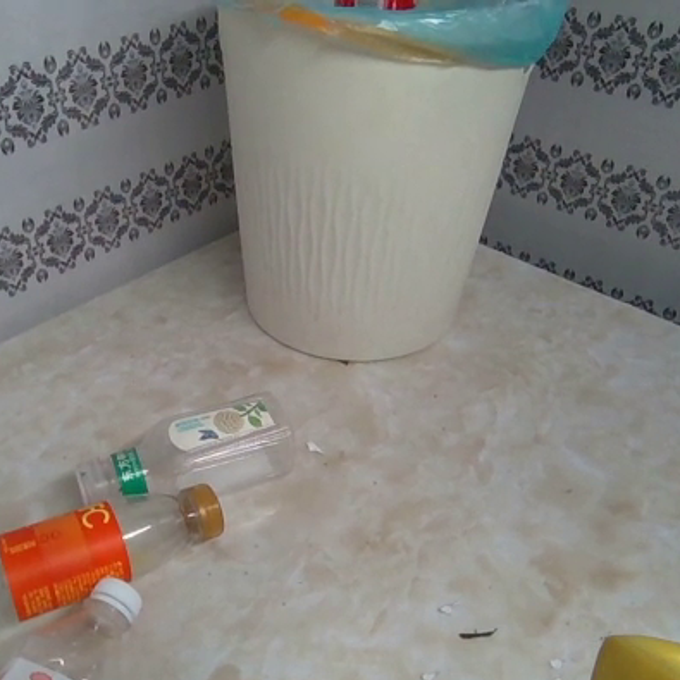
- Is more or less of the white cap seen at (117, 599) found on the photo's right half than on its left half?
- less
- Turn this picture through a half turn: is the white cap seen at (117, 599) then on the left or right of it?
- right
